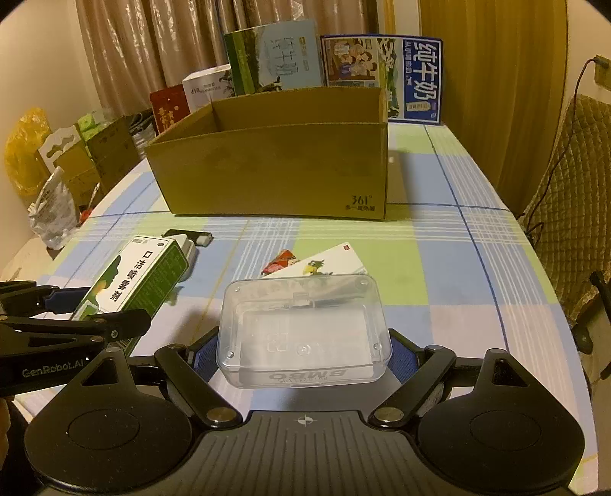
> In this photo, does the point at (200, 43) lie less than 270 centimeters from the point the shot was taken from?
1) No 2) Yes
2)
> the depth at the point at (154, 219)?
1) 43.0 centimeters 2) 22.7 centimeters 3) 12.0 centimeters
1)
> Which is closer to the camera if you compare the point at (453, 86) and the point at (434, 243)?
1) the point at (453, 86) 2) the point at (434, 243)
2)
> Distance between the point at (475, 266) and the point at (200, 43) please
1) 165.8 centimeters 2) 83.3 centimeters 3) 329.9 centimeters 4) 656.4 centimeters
1)
